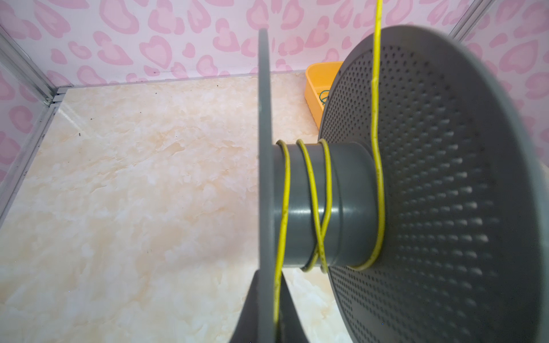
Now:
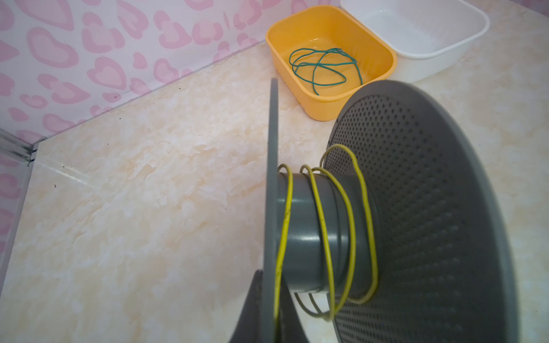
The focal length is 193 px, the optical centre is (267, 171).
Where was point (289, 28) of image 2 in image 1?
[324, 71]
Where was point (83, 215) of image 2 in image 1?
[105, 170]
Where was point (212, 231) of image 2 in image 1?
[228, 217]
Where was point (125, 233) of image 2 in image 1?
[146, 197]
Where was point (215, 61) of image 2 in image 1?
[253, 74]
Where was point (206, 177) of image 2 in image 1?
[230, 170]
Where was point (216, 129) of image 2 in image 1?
[245, 132]
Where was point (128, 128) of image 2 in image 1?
[163, 105]
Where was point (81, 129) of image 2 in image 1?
[114, 90]
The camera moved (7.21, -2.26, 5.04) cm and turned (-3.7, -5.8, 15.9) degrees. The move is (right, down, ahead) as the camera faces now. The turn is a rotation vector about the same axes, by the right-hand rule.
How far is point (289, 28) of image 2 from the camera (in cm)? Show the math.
In image 1: (324, 71)
Lens distortion: small, but non-square pixels can throw off triangulation
Estimated depth ≈ 41.9 cm
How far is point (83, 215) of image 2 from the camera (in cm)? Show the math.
In image 1: (105, 170)
Lens distortion: small
Corrected for the turn = (105, 170) rotated by (3.7, 5.8, -15.9) degrees = (140, 197)
Shift in x = 140 - 83 = 57 px
Pixels from centre = 140 - 267 = -127 px
Depth = (focal length * move right - pixels from centre * move ahead) / shift = (193 * 7.21 - (-127) * 5.04) / 57 = (1391.53 - (-640.08)) / 57 = 2031.61 / 57 = 35.6 cm
